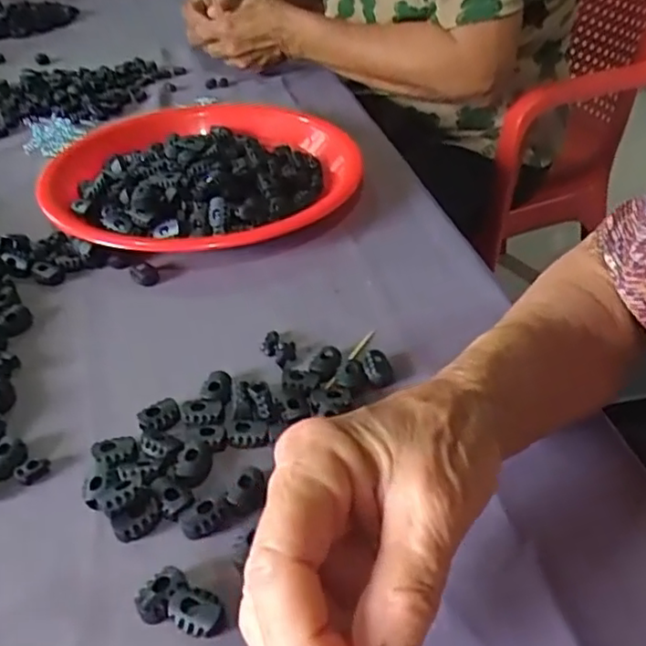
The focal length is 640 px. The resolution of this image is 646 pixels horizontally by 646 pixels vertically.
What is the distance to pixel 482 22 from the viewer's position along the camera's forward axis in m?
0.650

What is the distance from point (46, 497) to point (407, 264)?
0.280m

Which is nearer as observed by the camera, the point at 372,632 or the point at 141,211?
the point at 372,632

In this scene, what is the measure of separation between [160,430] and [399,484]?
0.583 ft

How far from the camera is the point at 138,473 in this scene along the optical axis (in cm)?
30.5

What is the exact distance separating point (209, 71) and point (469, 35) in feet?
1.002

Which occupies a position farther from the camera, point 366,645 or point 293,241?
point 293,241

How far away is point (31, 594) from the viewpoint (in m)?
0.272

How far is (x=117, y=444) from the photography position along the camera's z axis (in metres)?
0.324

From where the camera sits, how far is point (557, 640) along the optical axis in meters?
0.249

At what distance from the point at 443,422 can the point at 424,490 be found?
0.029 m

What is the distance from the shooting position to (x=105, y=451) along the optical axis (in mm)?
319

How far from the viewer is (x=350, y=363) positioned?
36.6cm

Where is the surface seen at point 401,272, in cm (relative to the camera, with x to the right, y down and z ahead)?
(5.7, -3.6, 46.2)

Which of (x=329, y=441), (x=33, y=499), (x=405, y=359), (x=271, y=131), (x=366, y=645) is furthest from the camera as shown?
(x=271, y=131)

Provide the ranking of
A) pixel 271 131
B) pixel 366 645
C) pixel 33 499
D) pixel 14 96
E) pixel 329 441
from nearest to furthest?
1. pixel 366 645
2. pixel 329 441
3. pixel 33 499
4. pixel 271 131
5. pixel 14 96

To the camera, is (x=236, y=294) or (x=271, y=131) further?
(x=271, y=131)

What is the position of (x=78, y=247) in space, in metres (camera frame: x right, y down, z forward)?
(-0.173, -0.053, 0.452)

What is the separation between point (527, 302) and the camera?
32.3 centimetres

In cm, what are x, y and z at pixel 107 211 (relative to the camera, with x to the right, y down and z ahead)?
(-16.0, -8.3, 47.6)

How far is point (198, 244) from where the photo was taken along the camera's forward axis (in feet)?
1.434

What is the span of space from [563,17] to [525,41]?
7.4 cm

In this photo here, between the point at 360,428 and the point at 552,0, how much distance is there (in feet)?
2.219
